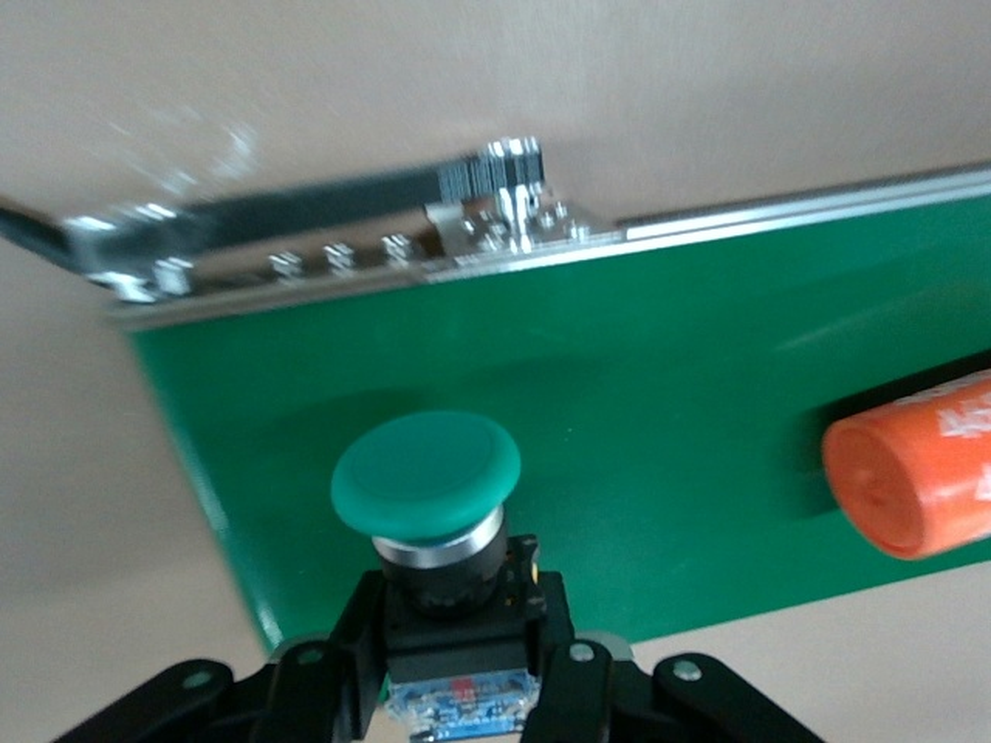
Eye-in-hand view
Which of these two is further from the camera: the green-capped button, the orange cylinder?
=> The orange cylinder.
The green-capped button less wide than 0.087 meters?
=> Yep.
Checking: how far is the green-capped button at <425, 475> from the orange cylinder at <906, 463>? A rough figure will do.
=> 0.14 meters.
